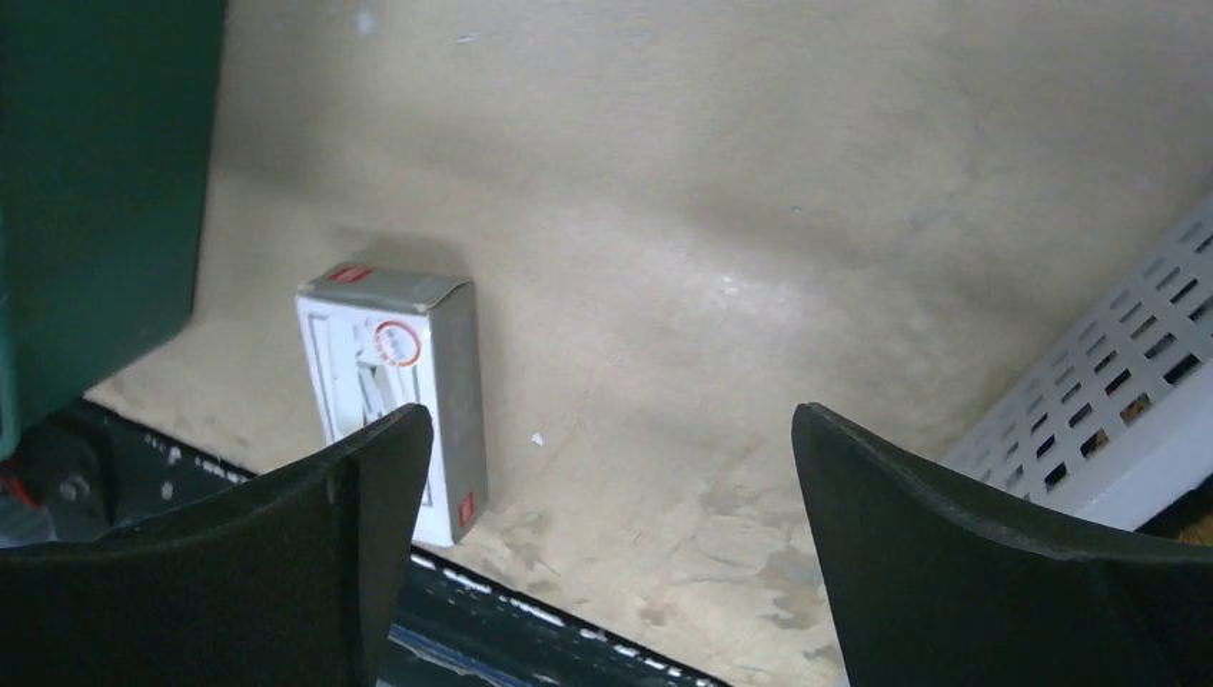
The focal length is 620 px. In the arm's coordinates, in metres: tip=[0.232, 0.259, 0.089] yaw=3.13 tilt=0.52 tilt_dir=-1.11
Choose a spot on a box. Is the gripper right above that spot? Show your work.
Box: pixel (385, 318)
Going straight down, the gripper lands at: (670, 302)
Error right in the picture ≈ -0.091 m
Error up in the picture ≈ -0.001 m
Picture right, in the arm's axes = (cos(yaw), sin(yaw)) = (cos(3.13), sin(3.13)) = (-1.000, 0.012)
Picture up, in the arm's axes = (-sin(yaw), cos(yaw)) = (-0.012, -1.000)
Move = error right × picture right + error up × picture up = -0.091 × (-1.000, 0.012) + (-0.001) × (-0.012, -1.000) = (0.091, 0.000) m
Target = tip + move = (0.232, 0.259) + (0.091, 0.000) = (0.323, 0.259) m
Distance to move = √(0.091² + 0.000²) = 0.091 m
Lined up (within 0.02 m)? 0.091 ≥ 0.02, so no
